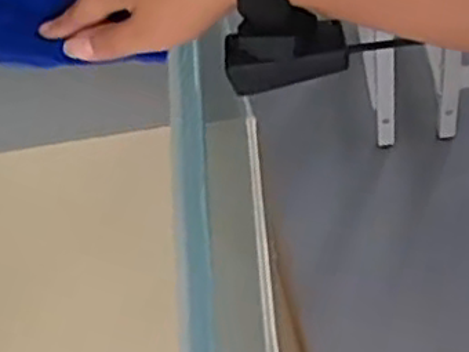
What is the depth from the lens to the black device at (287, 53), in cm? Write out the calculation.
Edges: (224, 65), (345, 34)
Actual size across the view ≈ 7.1 cm
Size in the image = sqrt((345 - 224)^2 + (65 - 34)^2) = 125 px
Focal length ≈ 840 px
Depth = focal length * actual size / size in the image = 840 * 7.1 / 125 = 47.7 cm
